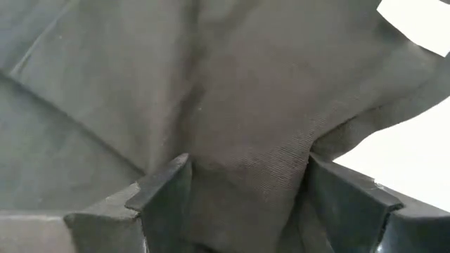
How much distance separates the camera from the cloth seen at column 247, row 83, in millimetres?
about 133 mm
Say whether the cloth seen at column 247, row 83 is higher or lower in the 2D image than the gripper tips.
higher
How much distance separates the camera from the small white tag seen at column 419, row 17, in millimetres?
about 133 mm
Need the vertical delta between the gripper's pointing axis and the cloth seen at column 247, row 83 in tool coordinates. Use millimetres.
35 mm up
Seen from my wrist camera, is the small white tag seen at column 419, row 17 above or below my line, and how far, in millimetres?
72 mm up
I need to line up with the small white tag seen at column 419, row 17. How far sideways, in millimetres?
104 mm to the right
